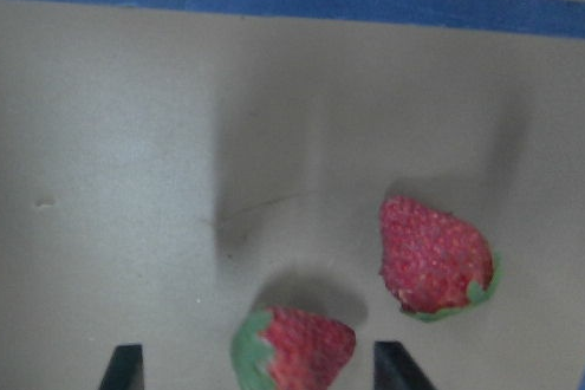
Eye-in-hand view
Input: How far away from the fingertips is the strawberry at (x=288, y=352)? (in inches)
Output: 0.5 inches
